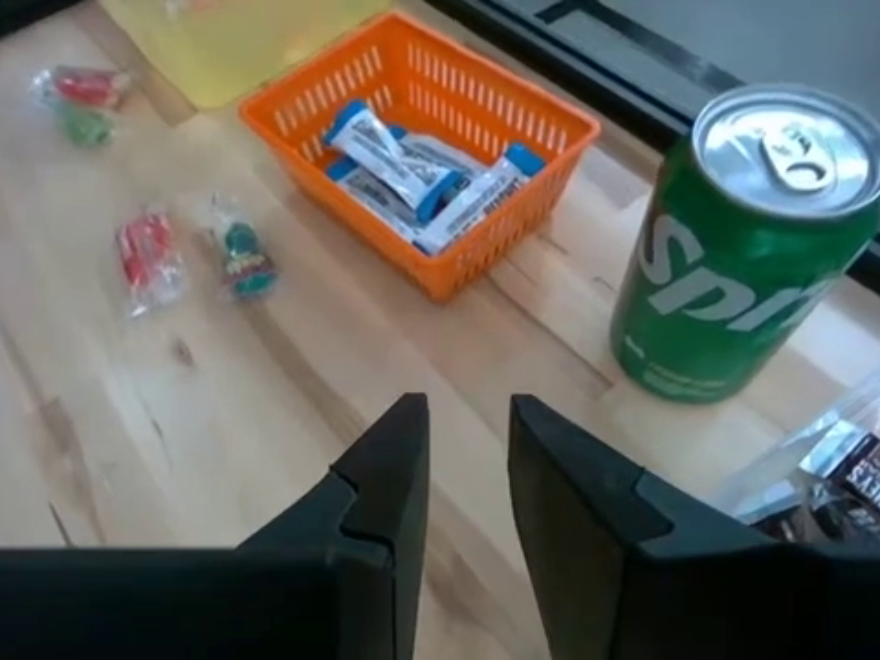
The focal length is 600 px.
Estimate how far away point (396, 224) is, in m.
0.310
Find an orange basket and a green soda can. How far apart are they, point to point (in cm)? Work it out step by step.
Orange basket: pixel (433, 88), depth ~ 34.6 cm
Green soda can: pixel (763, 219), depth ~ 16.4 cm
Offset in the image plane ~ 14.0 cm
Depth offset = 34.6 - 16.4 = 18.2 cm
Distance = sqrt(offset in the image plane**2 + depth offset**2) = sqrt(14.0**2 + 18.2**2) = 23.0 cm
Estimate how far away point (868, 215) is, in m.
0.163
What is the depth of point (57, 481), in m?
0.274
